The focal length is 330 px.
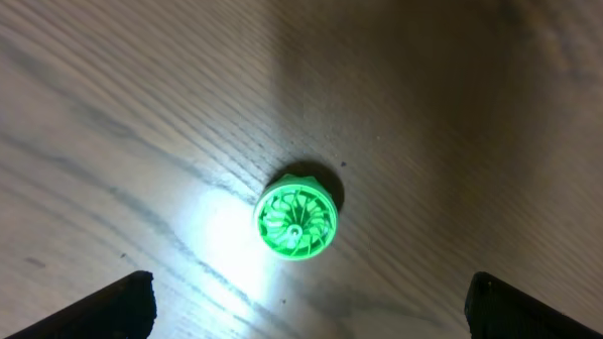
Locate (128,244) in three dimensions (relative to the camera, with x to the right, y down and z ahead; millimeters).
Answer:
(-121, 53, 229)

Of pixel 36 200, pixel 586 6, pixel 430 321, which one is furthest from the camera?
pixel 430 321

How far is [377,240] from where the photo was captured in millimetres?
228

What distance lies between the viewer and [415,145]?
21.1 cm

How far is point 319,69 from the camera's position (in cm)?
20.0

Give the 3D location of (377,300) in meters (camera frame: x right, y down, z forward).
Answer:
(0.057, 0.097, 0.240)

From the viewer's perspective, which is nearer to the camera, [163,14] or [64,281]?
[163,14]

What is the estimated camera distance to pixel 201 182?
21.8 cm

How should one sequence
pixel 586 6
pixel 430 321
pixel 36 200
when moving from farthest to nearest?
pixel 430 321 → pixel 36 200 → pixel 586 6

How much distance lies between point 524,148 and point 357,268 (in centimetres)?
13.8

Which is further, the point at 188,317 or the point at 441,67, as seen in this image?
the point at 188,317

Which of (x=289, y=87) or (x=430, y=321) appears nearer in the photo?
(x=289, y=87)

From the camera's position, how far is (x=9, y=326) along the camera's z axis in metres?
0.246

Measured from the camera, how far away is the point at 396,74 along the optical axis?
7.91 inches

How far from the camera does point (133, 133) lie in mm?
210

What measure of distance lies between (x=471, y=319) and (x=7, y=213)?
0.282 m

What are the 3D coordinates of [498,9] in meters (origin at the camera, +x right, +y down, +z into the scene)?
(0.117, -0.095, 0.192)

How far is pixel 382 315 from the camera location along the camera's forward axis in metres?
0.244

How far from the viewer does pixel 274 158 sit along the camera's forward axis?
0.214m

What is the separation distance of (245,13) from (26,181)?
182 mm

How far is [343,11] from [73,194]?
21.1 cm

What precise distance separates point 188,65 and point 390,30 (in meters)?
0.124

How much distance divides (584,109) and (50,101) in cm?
33.8
